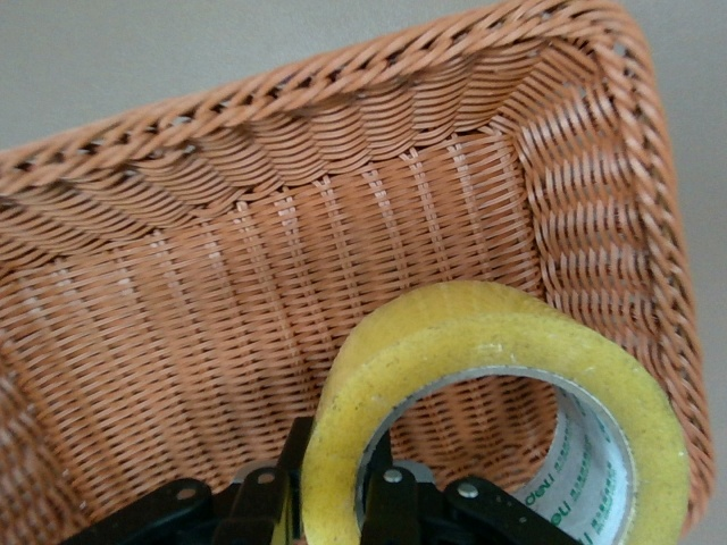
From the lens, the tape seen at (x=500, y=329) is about 5 inches away.
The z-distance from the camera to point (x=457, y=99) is 7 inches.
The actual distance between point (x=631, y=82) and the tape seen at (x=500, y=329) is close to 4 inches.
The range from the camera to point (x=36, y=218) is 7 inches.
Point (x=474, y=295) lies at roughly 5 inches from the camera.
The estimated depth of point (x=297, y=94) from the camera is 6 inches.
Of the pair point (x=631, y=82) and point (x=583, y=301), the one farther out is point (x=583, y=301).
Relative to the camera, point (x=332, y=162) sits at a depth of 8 inches.
